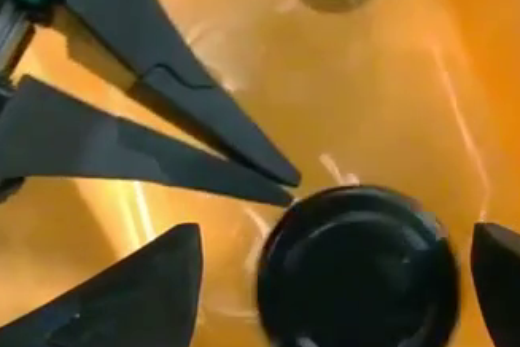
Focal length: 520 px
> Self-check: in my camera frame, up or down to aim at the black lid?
Down.
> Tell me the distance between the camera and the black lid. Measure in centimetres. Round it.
11 centimetres.
